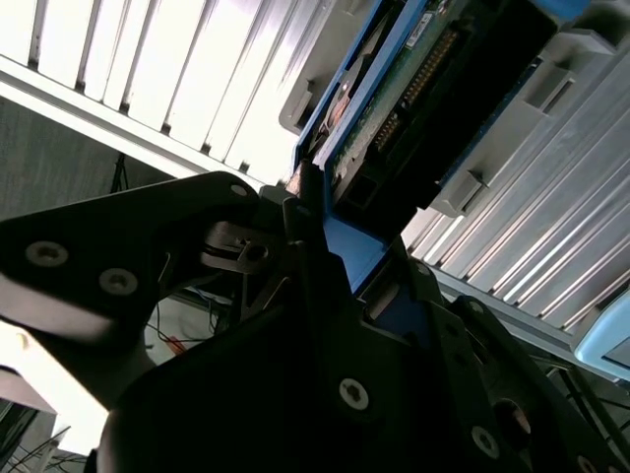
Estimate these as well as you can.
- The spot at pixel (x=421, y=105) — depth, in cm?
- 10.7 centimeters
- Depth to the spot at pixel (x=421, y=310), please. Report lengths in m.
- 0.099 meters
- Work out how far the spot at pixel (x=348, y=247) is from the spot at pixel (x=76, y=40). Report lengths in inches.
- 12.9 inches
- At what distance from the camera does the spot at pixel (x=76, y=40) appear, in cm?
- 32.0 centimeters
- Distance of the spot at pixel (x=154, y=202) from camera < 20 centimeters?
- yes
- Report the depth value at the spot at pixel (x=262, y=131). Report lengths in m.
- 0.360 meters
